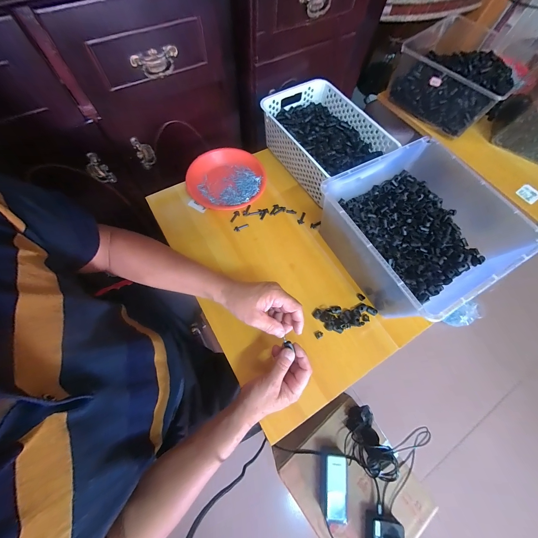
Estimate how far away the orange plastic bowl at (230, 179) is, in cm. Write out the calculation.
Endpoints: (185, 179), (266, 179)
Actual size ≈ 20.5 cm
Size in the image = 266 - 185 = 81 px
Focal length ≈ 230 px
Distance = focal length * actual size / size in the image = 230 * 20.5 / 81 = 58.2 cm
